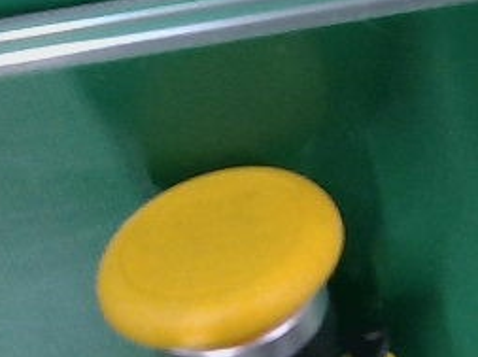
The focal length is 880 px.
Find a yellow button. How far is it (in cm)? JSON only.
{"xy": [233, 248], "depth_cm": 14.1}
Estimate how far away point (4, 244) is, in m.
0.158
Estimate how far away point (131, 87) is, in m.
0.144
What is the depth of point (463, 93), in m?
0.143
